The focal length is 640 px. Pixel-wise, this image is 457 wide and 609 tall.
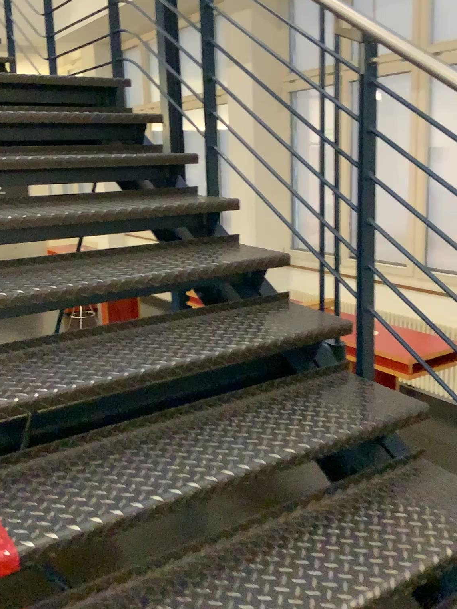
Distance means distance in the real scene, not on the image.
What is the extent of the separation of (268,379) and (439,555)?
0.74m

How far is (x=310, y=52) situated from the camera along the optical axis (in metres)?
2.03

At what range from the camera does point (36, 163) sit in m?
2.21

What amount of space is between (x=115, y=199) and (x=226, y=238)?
0.45 metres

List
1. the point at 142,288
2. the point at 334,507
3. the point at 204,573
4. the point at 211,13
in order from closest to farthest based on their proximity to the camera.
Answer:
1. the point at 204,573
2. the point at 334,507
3. the point at 142,288
4. the point at 211,13

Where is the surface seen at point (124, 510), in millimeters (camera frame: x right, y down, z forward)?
(-208, 411, 1291)

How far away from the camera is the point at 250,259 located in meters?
2.10

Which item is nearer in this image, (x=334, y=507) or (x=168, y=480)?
(x=168, y=480)

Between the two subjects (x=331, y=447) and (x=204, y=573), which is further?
(x=331, y=447)

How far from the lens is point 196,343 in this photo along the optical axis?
1.73 m

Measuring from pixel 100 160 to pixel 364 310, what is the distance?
112 centimetres

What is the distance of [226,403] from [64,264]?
623mm

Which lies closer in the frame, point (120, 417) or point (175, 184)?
point (120, 417)

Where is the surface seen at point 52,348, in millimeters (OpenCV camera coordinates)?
(-456, 115, 1647)

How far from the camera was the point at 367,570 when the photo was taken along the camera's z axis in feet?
4.37

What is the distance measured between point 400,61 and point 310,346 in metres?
0.88

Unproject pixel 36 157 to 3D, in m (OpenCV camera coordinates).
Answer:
(-0.68, -0.52, 2.24)

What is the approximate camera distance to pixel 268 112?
2.22 metres

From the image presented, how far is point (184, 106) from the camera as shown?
2.58 meters

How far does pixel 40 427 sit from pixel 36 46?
309 cm

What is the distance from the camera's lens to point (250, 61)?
2.26 m

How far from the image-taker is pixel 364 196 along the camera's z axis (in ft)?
6.28

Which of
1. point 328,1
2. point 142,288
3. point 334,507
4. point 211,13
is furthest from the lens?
point 211,13
